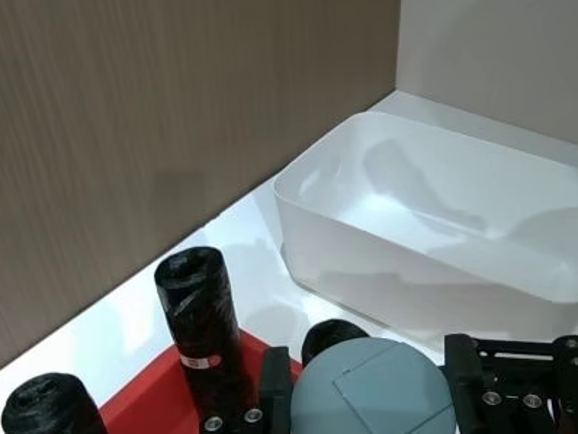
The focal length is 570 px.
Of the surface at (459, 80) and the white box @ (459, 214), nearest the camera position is the white box @ (459, 214).
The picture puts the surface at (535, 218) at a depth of sixty-one centimetres.
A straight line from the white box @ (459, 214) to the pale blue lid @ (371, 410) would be fifty-two centimetres long.
